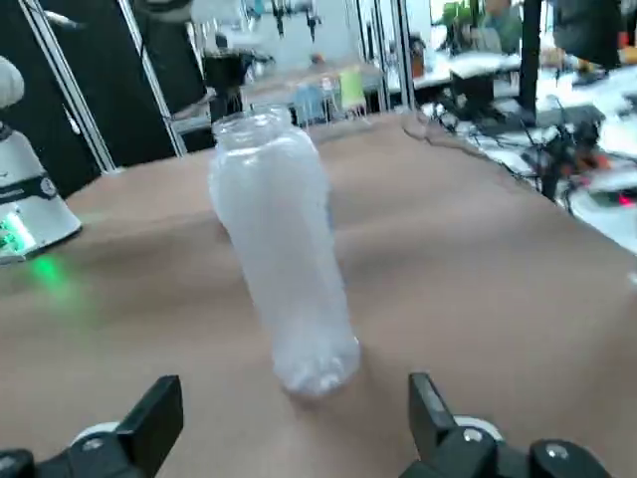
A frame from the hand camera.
Prompt: what is distance of the surface at (215, 69) to the camera
Report lengths in inches.
Response: 22.9 inches

Prompt: I want to know how far the surface at (444, 312) is from the camera. Report lengths in inches.
Response: 16.3 inches

Prompt: Check: the surface at (452, 373) nearer than 7.6 inches to camera?
Response: nope

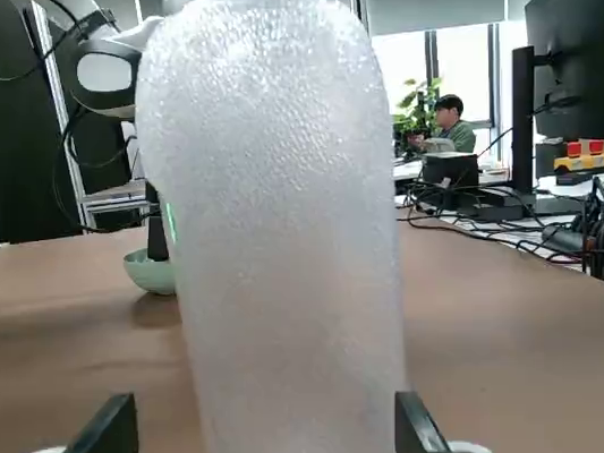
Prompt: what is distance of the surface at (577, 153) to the camera
Report lengths in inches.
Response: 53.9 inches

Prompt: I want to know how far the surface at (603, 134) is from the camera. Report lengths in inches.
Response: 29.5 inches

Prompt: Check: the surface at (568, 189) nearer than 100 inches to camera?
Response: yep

